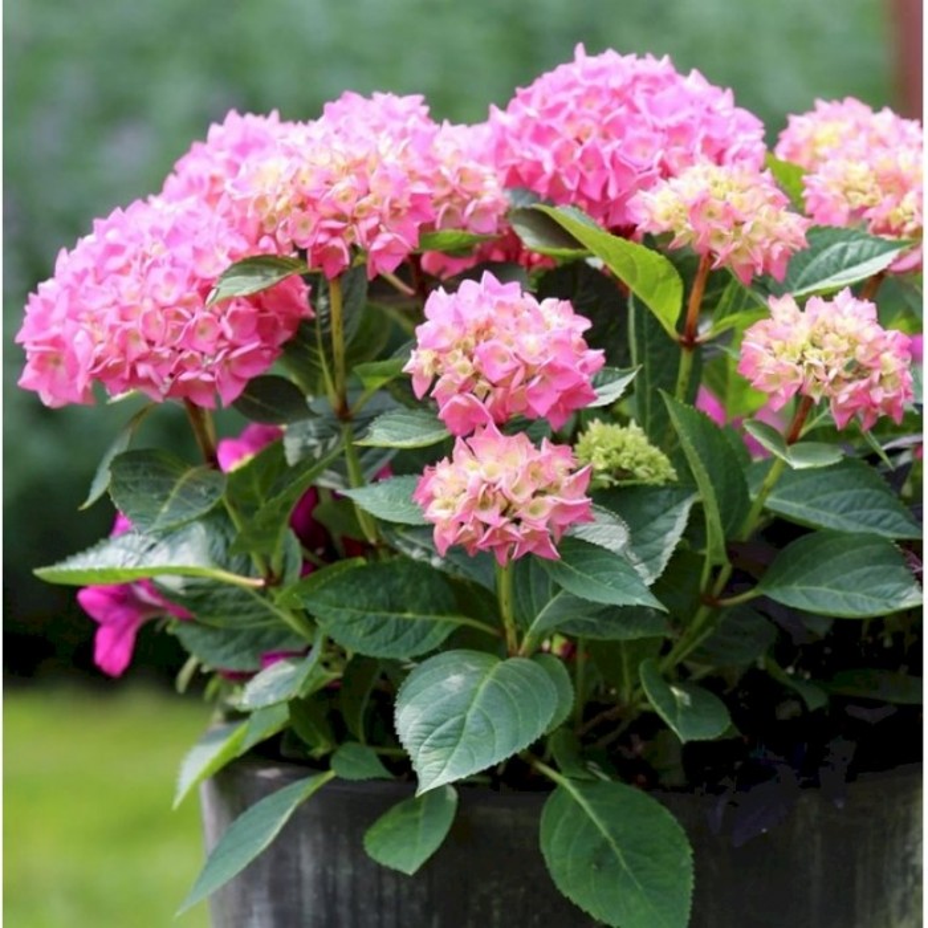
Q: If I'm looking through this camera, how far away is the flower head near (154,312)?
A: about 141 centimetres
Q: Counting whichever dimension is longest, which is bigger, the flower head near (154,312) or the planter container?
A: the planter container
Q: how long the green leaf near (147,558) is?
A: about 12 centimetres
